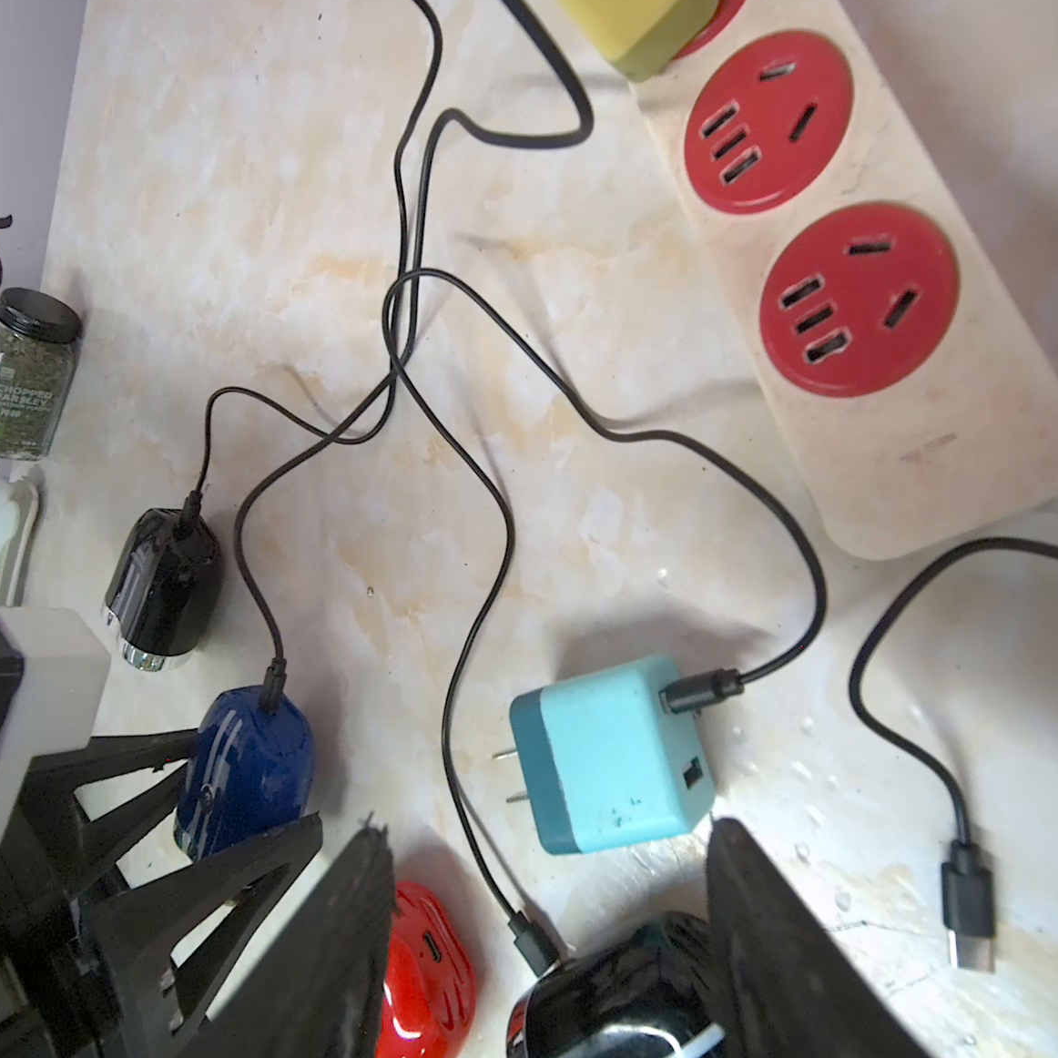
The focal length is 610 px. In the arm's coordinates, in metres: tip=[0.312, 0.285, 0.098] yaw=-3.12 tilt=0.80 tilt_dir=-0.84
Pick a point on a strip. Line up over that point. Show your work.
Strip: at (927, 441)
Going straight down, the gripper lands at: (733, 745)
Offset right in the image ≈ 0.050 m
Offset up in the image ≈ 0.067 m
Image right, in the arm's axes = (cos(yaw), sin(yaw)) = (cos(-3.12), sin(-3.12)) = (-1.000, -0.022)
Image up, in the arm's axes = (-sin(yaw), cos(yaw)) = (0.022, -1.000)
Move = offset right × image right + offset up × image up = 0.050 × (-1.000, -0.022) + 0.067 × (0.022, -1.000) = (-0.049, -0.068) m
Goal = tip + move = (0.312, 0.285) + (-0.049, -0.068) = (0.263, 0.217) m
Length of the move = √((-0.049)² + (-0.068)²) = 0.084 m
Lined up already (within 0.02 m)? 0.084 ≥ 0.02, so no
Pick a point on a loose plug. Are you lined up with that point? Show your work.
Loose plug: at (964, 897)
Going straight down, the gripper lands at: (733, 745)
Offset right in the image ≈ 0.052 m
Offset up in the image ≈ -0.022 m
Image right, in the arm's axes = (cos(yaw), sin(yaw)) = (cos(-3.12), sin(-3.12)) = (-1.000, -0.022)
Image up, in the arm's axes = (-sin(yaw), cos(yaw)) = (0.022, -1.000)
Move = offset right × image right + offset up × image up = 0.052 × (-1.000, -0.022) + (-0.022) × (0.022, -1.000) = (-0.052, 0.021) m
Goal = tip + move = (0.312, 0.285) + (-0.052, 0.021) = (0.260, 0.306) m
Length of the move = √((-0.052)² + 0.021²) = 0.056 m
Lined up (within 0.02 m)? 0.056 ≥ 0.02, so no
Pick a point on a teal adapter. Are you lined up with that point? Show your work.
Teal adapter: at (614, 754)
Going straight down, the gripper lands at: (733, 745)
Offset right in the image ≈ -0.022 m
Offset up in the image ≈ 0.000 m
Image right, in the arm's axes = (cos(yaw), sin(yaw)) = (cos(-3.12), sin(-3.12)) = (-1.000, -0.022)
Image up, in the arm's axes = (-sin(yaw), cos(yaw)) = (0.022, -1.000)
Move = offset right × image right + offset up × image up = -0.022 × (-1.000, -0.022) + 0.000 × (0.022, -1.000) = (0.022, 0.000) m
Goal = tip + move = (0.312, 0.285) + (0.022, 0.000) = (0.334, 0.285) m
Length of the move = √(0.022² + 0.000²) = 0.022 m
Lined up (within 0.02 m)? 0.022 ≥ 0.02, so no
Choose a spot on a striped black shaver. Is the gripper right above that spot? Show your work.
Striped black shaver: at (606, 1029)
Going straight down, the gripper lands at: (733, 745)
Offset right in the image ≈ -0.024 m
Offset up in the image ≈ -0.061 m
Image right, in the arm's axes = (cos(yaw), sin(yaw)) = (cos(-3.12), sin(-3.12)) = (-1.000, -0.022)
Image up, in the arm's axes = (-sin(yaw), cos(yaw)) = (0.022, -1.000)
Move = offset right × image right + offset up × image up = -0.024 × (-1.000, -0.022) + (-0.061) × (0.022, -1.000) = (0.023, 0.062) m
Goal = tip + move = (0.312, 0.285) + (0.023, 0.062) = (0.335, 0.347) m
Length of the move = √(0.023² + 0.062²) = 0.066 m
Lined up (within 0.02 m)? 0.066 ≥ 0.02, so no
